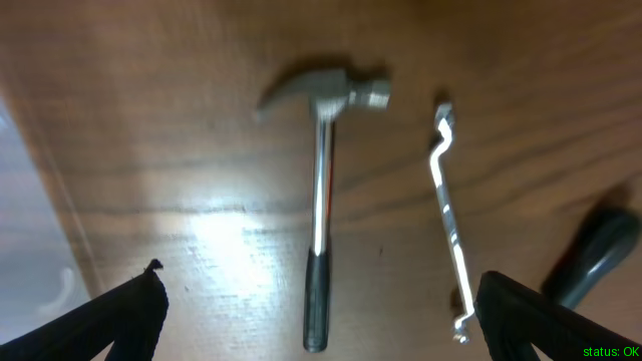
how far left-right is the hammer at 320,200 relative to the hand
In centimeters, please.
Right 0.1 cm.
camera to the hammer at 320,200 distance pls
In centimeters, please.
Approx. 19.2 cm.
